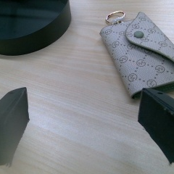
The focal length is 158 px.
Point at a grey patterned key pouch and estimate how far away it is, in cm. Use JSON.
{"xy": [148, 54], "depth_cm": 16.1}
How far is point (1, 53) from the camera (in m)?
0.23
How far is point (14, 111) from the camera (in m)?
0.08
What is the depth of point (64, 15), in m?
0.22
